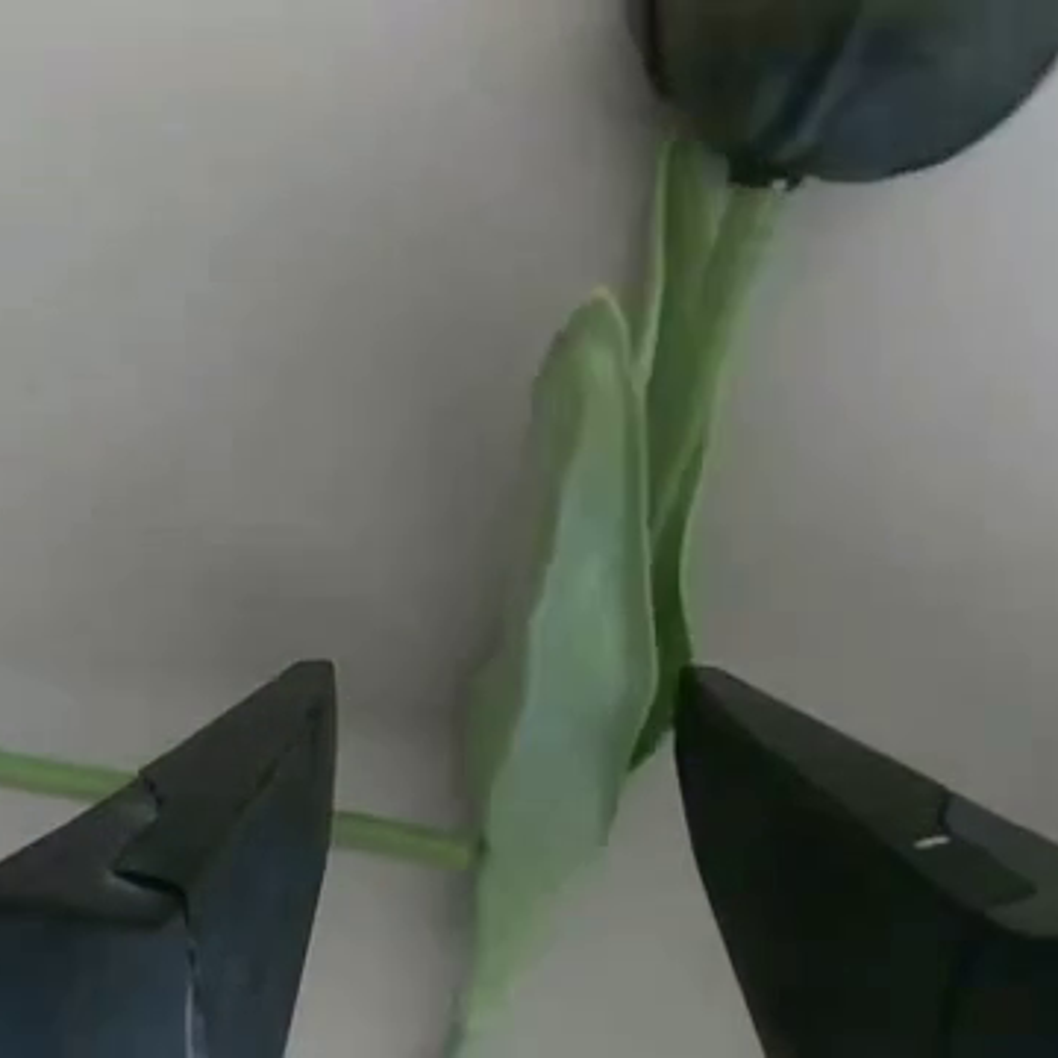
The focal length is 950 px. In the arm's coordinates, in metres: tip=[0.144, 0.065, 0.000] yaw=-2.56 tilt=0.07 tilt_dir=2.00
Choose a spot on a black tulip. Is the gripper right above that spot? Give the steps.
Black tulip: pixel (856, 74)
Where the gripper would land: (516, 695)
Gap right in the picture ≈ 0.024 m
Gap up in the picture ≈ 0.064 m
Picture right, in the arm's axes = (cos(yaw), sin(yaw)) = (cos(-2.56), sin(-2.56)) = (-0.836, -0.549)
Picture up, in the arm's axes = (-sin(yaw), cos(yaw)) = (0.549, -0.836)
Move = gap right × picture right + gap up × picture up = 0.024 × (-0.836, -0.549) + 0.064 × (0.549, -0.836) = (0.015, -0.067) m
New position = tip + move = (0.144, 0.065) + (0.015, -0.067) = (0.159, -0.002) m
Length of the move = √(0.015² + (-0.067)²) = 0.069 m
Lined up (within 0.02 m)? 0.069 ≥ 0.02, so no
